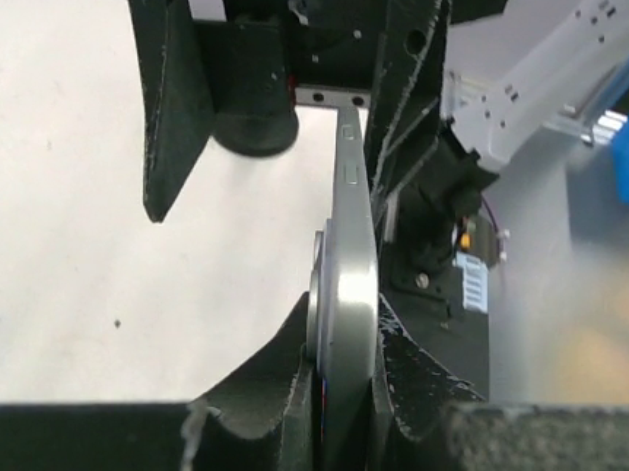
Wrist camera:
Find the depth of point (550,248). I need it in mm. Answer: About 715 millimetres
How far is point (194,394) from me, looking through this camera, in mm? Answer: About 523 millimetres
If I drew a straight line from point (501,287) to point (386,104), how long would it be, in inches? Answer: About 19.6 inches
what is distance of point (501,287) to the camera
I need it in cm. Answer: About 66.4 centimetres
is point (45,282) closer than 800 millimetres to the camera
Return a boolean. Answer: True
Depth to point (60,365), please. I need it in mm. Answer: About 513 millimetres
